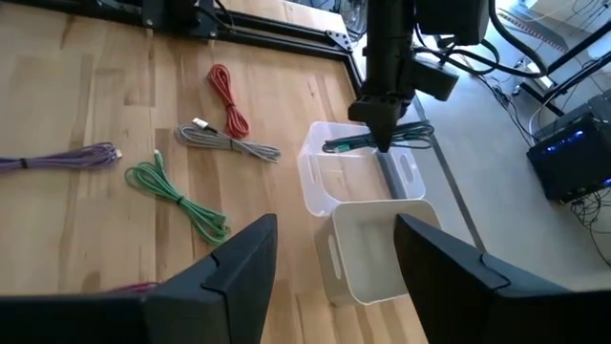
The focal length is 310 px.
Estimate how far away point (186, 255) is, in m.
0.404
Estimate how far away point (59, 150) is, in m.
0.402
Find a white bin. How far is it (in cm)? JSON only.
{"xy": [355, 244], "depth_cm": 51.2}
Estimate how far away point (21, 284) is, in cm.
32.6
